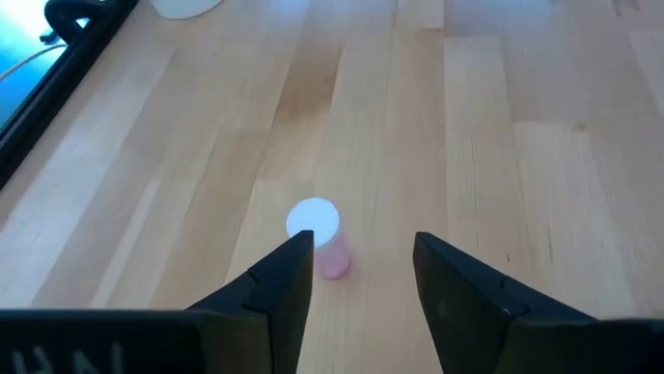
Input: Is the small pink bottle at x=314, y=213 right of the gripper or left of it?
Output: left
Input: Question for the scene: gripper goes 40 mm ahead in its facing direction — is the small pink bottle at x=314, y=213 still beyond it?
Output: yes
